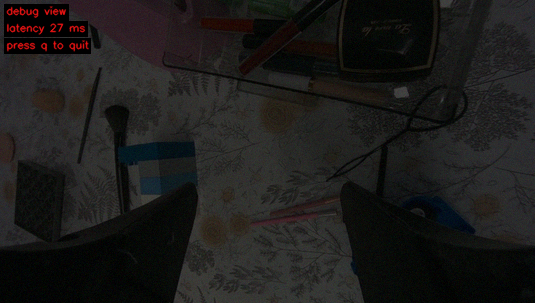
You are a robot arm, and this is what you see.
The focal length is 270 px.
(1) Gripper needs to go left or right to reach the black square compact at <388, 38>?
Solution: Right
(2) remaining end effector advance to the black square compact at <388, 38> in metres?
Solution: Around 0.100m
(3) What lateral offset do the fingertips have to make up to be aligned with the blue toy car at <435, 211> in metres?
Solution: Right by 0.128m
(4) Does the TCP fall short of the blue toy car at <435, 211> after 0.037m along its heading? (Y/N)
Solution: N
